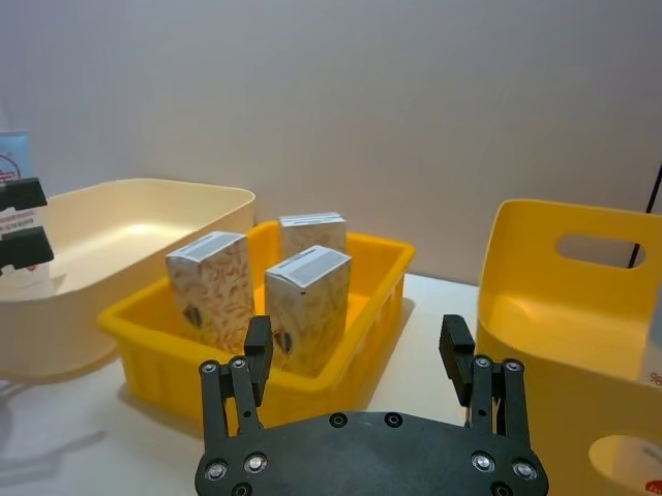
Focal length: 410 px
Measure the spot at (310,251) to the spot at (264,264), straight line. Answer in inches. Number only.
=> 6.8
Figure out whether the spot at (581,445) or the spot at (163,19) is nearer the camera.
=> spot at (581,445)
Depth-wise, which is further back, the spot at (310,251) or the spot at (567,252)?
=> spot at (567,252)
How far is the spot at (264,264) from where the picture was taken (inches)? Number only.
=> 18.6
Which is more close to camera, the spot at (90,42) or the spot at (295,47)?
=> spot at (295,47)
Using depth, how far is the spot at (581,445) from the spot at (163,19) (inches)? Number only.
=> 24.7
